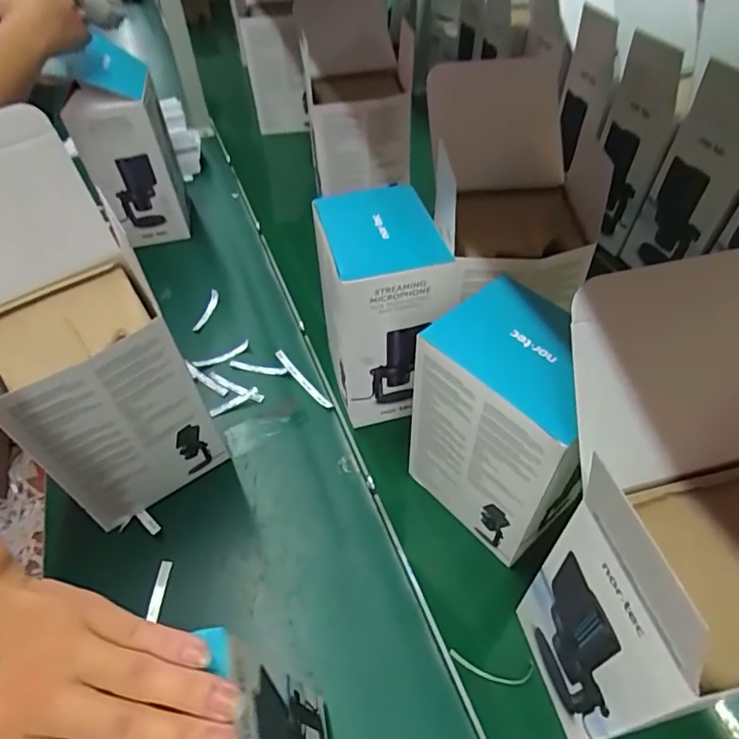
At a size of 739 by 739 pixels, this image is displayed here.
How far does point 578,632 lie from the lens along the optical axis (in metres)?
0.379

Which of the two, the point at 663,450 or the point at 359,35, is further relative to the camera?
the point at 359,35

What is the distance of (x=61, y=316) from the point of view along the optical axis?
0.457m

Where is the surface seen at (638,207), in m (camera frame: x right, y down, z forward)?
(0.400, -0.241, 0.773)

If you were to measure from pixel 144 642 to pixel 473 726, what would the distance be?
1.059 ft

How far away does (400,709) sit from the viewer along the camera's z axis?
45.5 centimetres

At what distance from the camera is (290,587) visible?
20.39 inches

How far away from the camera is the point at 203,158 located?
1099mm

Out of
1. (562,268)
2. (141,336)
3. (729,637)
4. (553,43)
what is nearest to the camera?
(729,637)

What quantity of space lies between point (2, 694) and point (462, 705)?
1.183ft

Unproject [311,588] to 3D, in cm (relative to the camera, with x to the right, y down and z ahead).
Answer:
(-5.8, 21.7, 51.7)

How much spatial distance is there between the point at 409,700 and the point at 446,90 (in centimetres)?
65.0

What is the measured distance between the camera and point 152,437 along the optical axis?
0.518 metres

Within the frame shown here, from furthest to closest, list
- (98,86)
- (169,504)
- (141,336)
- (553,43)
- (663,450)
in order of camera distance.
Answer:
1. (553,43)
2. (98,86)
3. (169,504)
4. (141,336)
5. (663,450)

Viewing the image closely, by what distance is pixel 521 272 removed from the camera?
0.514 meters

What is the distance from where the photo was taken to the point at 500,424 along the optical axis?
404 millimetres

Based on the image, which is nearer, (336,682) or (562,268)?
(336,682)

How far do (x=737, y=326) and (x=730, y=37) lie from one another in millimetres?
538

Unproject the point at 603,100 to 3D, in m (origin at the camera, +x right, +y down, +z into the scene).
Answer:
(0.353, -0.405, 0.784)

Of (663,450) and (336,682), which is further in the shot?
(336,682)

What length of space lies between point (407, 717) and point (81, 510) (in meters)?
0.368

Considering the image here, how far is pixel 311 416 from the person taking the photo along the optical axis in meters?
0.659

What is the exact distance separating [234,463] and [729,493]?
48.3 centimetres
